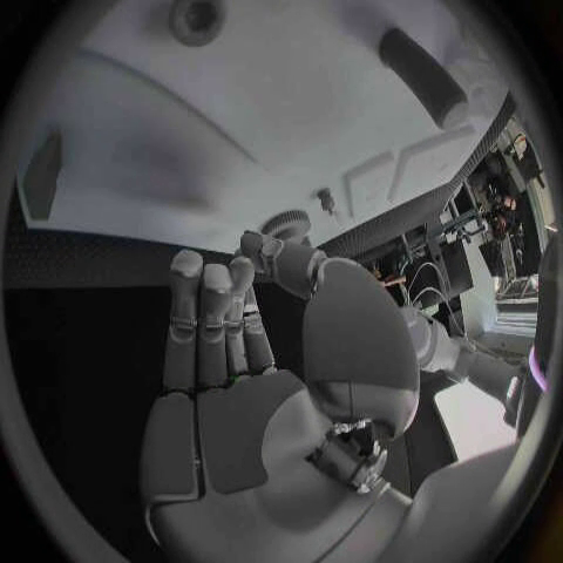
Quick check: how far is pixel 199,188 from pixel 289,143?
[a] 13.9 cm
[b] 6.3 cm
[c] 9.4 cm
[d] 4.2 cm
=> [b] 6.3 cm
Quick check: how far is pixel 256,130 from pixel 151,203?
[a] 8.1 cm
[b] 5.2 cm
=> [a] 8.1 cm
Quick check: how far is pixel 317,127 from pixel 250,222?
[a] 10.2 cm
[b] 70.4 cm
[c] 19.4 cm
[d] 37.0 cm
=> [a] 10.2 cm
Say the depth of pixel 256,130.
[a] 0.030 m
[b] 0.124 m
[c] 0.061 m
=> [c] 0.061 m
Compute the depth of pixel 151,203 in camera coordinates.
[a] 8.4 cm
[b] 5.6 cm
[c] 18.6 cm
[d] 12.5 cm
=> [a] 8.4 cm
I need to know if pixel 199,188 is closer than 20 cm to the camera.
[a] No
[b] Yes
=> [b] Yes
